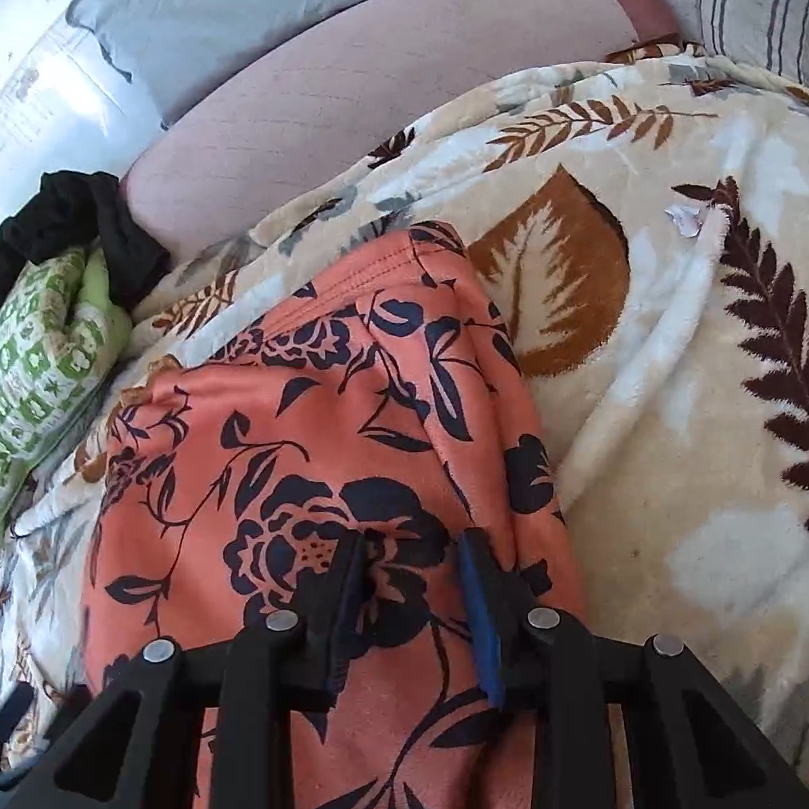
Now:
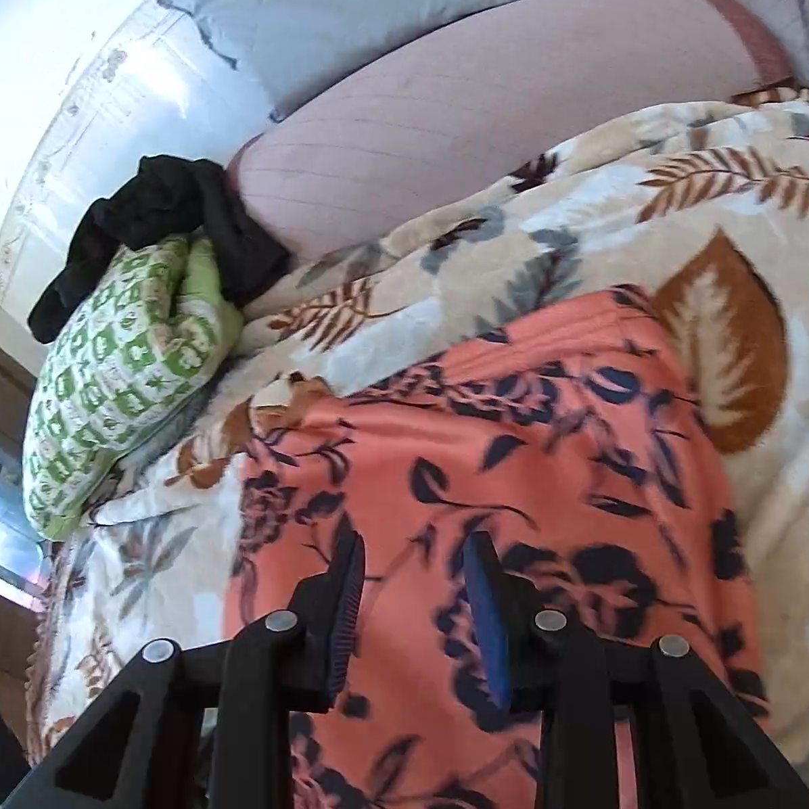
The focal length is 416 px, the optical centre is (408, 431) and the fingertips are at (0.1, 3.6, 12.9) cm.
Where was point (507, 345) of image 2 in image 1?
[315, 298]
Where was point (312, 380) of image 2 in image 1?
[162, 359]
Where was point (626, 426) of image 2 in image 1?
[409, 357]
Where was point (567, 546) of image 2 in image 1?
[341, 480]
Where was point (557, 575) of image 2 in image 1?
[331, 510]
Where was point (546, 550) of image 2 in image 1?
[319, 483]
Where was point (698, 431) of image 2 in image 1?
[496, 355]
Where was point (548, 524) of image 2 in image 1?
[326, 458]
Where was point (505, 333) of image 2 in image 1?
[313, 286]
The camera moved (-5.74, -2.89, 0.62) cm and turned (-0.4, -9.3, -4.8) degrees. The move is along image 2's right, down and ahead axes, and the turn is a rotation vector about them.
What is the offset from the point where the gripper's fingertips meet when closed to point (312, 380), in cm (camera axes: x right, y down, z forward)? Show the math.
Match in image 1: (162, 359)
Lens distortion: too large to triangulate
Estimated depth ≈ 25.8 cm
Right of the camera ≈ -6.1 cm
Down from the camera ≈ -3.2 cm
Offset = (right, down, depth) - fingertips = (-6.1, -3.2, 25.8) - (0.1, 3.6, 12.9) = (-6.2, -6.8, 12.9) cm
Would closing now pinch that exact spot? no
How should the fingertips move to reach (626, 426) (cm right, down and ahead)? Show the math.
Match in image 1: (409, 357)
Lens distortion: too large to triangulate
Estimated depth ≈ 14.2 cm
Right of the camera ≈ 8.2 cm
Down from the camera ≈ -0.2 cm
Offset = (right, down, depth) - fingertips = (8.2, -0.2, 14.2) - (0.1, 3.6, 12.9) = (8.1, -3.8, 1.3) cm
Would closing now pinch that exact spot? no
